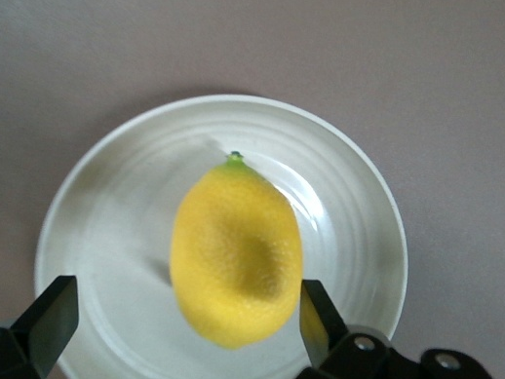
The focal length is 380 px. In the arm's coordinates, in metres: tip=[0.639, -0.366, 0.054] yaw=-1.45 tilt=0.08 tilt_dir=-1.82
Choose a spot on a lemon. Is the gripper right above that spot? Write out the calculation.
Lemon: pixel (235, 256)
Spot straight below the gripper: (189, 297)
Gap right in the picture: about 0.019 m
Gap up in the picture: about 0.019 m
Picture right, in the arm's axes = (cos(yaw), sin(yaw)) = (cos(-1.45), sin(-1.45)) = (0.121, -0.993)
Picture up, in the arm's axes = (-sin(yaw), cos(yaw)) = (0.993, 0.121)
Move = gap right * picture right + gap up * picture up = 0.019 * (0.121, -0.993) + 0.019 * (0.993, 0.121) = (0.021, -0.017) m
Goal = tip + move = (0.639, -0.366) + (0.021, -0.017) = (0.660, -0.383) m
Distance to move = sqrt(0.021^2 + (-0.017)^2) = 0.027 m
Lined up (within 0.02 m)? 0.027 >= 0.02, so no
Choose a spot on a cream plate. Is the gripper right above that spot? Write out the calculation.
Cream plate: pixel (105, 237)
Spot straight below the gripper: (189, 297)
Gap right in the picture: about -0.045 m
Gap up in the picture: about 0.012 m
Picture right, in the arm's axes = (cos(yaw), sin(yaw)) = (cos(-1.45), sin(-1.45)) = (0.121, -0.993)
Picture up, in the arm's axes = (-sin(yaw), cos(yaw)) = (0.993, 0.121)
Move = gap right * picture right + gap up * picture up = -0.045 * (0.121, -0.993) + 0.012 * (0.993, 0.121) = (0.006, 0.046) m
Goal = tip + move = (0.639, -0.366) + (0.006, 0.046) = (0.645, -0.320) m
Distance to move = sqrt(0.006^2 + 0.046^2) = 0.046 m
Lined up (within 0.02 m)? 0.046 >= 0.02, so no
